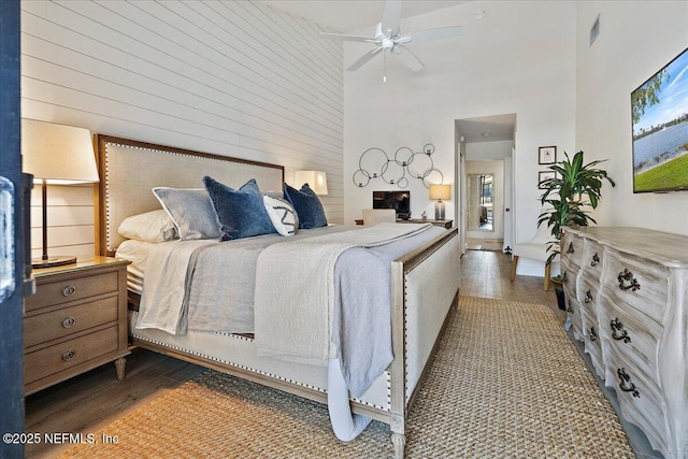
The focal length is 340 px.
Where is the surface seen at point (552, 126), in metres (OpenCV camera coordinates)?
(2.98, -1.48, 4.82)

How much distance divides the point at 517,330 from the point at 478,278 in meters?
2.00

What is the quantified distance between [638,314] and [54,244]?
3.15m

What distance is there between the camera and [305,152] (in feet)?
16.1

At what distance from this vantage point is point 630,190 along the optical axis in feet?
8.93

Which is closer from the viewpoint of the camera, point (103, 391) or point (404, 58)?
point (103, 391)

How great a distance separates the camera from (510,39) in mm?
4965

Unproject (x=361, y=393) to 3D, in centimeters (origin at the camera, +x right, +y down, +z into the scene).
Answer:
(7, 69, 141)

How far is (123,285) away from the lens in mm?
2057

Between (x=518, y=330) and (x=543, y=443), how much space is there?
1.40m

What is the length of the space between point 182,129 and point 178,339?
1.89 meters

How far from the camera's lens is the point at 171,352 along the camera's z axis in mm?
2053

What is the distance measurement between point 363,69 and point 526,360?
5.29 meters

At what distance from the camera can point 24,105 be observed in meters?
1.99

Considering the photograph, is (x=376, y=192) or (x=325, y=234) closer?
(x=325, y=234)

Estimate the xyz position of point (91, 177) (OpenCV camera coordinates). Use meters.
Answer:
(-1.46, -0.30, 1.95)

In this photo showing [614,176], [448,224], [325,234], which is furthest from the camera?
[448,224]

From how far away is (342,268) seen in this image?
4.68ft

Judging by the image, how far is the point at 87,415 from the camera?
1.72 m

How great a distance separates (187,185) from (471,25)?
4.84 meters

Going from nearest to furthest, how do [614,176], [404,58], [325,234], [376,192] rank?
[325,234], [614,176], [404,58], [376,192]

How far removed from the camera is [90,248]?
2330 millimetres

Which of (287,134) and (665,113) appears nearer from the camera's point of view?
(665,113)
